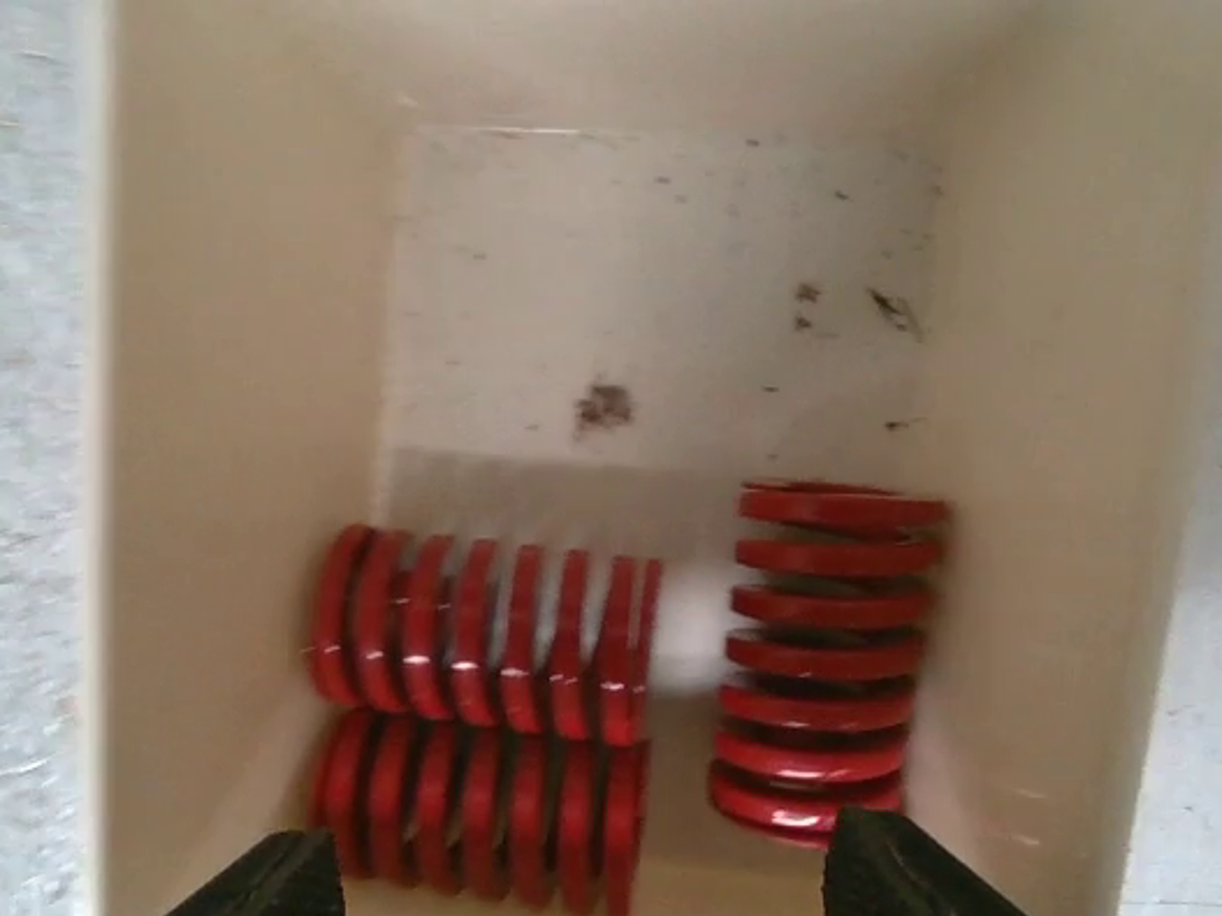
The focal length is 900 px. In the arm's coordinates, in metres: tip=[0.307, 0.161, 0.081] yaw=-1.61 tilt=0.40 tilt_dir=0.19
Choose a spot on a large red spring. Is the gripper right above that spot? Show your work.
Large red spring: at (810, 740)
Going straight down, the gripper lands at: (598, 745)
Gap right in the picture ≈ 0.031 m
Gap up in the picture ≈ 0.002 m
Picture right, in the arm's axes = (cos(yaw), sin(yaw)) = (cos(-1.61), sin(-1.61)) = (-0.039, -0.999)
Picture up, in the arm's axes = (-sin(yaw), cos(yaw)) = (0.999, -0.039)
Move = gap right · picture right + gap up · picture up = 0.031 · (-0.039, -0.999) + 0.002 · (0.999, -0.039) = (0.001, -0.031) m
Goal = tip + move = (0.307, 0.161) + (0.001, -0.031) = (0.308, 0.130) m
Distance to move = √(0.001² + (-0.031)²) = 0.031 m
Lined up (within 0.02 m)? 0.031 ≥ 0.02, so no
